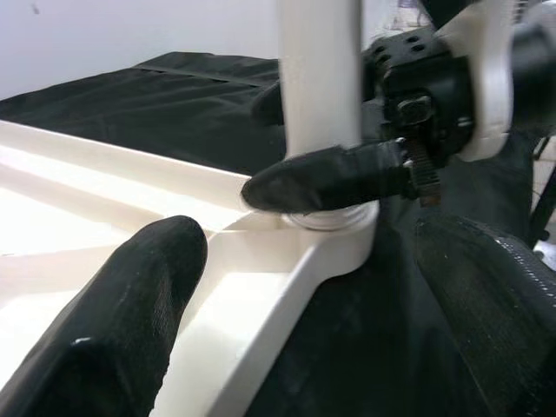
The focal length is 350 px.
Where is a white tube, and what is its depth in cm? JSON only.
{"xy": [321, 29], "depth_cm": 13.9}
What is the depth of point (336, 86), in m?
0.15
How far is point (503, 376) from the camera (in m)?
0.07
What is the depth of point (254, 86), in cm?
47.4
